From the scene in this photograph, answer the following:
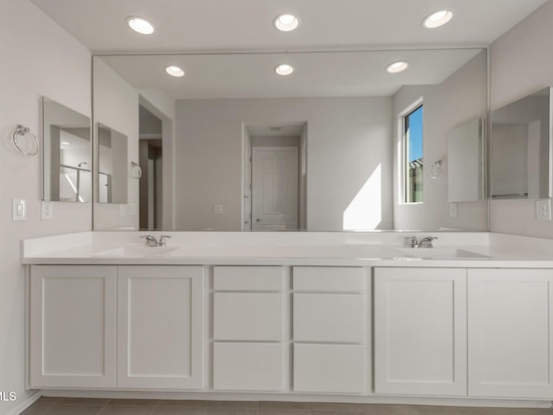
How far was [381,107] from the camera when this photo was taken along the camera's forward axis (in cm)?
210

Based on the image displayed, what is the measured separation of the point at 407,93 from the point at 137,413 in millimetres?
2561

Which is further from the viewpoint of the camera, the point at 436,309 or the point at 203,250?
the point at 203,250

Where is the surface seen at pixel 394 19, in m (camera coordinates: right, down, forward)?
(0.70, -1.12, 1.81)

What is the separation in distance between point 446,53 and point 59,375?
3.09 metres

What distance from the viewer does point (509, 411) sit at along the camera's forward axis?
1.64m

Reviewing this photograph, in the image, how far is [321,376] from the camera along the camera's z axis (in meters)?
1.59

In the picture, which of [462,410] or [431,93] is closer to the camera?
[462,410]

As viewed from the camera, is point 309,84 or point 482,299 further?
point 309,84

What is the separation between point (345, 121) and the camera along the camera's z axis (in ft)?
6.93

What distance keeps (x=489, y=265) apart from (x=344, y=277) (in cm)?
73

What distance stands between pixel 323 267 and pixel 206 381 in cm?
88

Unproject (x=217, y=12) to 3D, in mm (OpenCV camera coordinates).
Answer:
(-345, -1129, 1727)

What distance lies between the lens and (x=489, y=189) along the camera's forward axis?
2077 millimetres

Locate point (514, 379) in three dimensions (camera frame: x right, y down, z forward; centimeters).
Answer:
(121, 88, 157)

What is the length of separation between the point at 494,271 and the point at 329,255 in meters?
0.89

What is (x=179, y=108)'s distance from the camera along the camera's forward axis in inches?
83.6

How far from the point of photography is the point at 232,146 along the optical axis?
2.13 meters

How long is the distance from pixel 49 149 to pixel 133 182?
552 mm

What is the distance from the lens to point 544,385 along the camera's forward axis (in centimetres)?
156

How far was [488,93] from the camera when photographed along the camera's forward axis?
2092 millimetres
